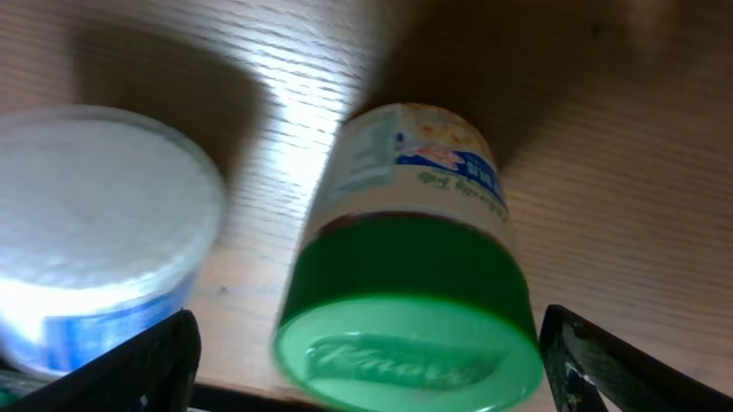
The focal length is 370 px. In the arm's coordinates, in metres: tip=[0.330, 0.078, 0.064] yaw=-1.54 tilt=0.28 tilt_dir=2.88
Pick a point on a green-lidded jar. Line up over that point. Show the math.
Green-lidded jar: at (406, 337)
Where the gripper would land: (362, 340)
Gap right in the picture ≈ 0.010 m
Gap up in the picture ≈ 0.014 m
Picture right, in the arm's axes = (cos(yaw), sin(yaw)) = (cos(-1.54), sin(-1.54)) = (0.031, -1.000)
Picture up, in the arm's axes = (-sin(yaw), cos(yaw)) = (1.000, 0.031)
Move = gap right · picture right + gap up · picture up = 0.010 · (0.031, -1.000) + 0.014 · (1.000, 0.031) = (0.014, -0.010) m
Goal = tip + move = (0.330, 0.078) + (0.014, -0.010) = (0.344, 0.068) m
Length of the move = √(0.014² + (-0.010)²) = 0.017 m
Lined up before the move (within 0.02 m)? 0.017 < 0.02, so yes
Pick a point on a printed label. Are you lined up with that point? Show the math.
Printed label: at (410, 165)
Where the gripper would land: (362, 340)
Gap right in the picture ≈ 0.010 m
Gap up in the picture ≈ 0.031 m
Picture right, in the arm's axes = (cos(yaw), sin(yaw)) = (cos(-1.54), sin(-1.54)) = (0.031, -1.000)
Picture up, in the arm's axes = (-sin(yaw), cos(yaw)) = (1.000, 0.031)
Move = gap right · picture right + gap up · picture up = 0.010 · (0.031, -1.000) + 0.031 · (1.000, 0.031) = (0.031, -0.009) m
Goal = tip + move = (0.330, 0.078) + (0.031, -0.009) = (0.361, 0.069) m
Length of the move = √(0.031² + (-0.009)²) = 0.032 m
Lined up (within 0.02 m)? 0.032 ≥ 0.02, so no
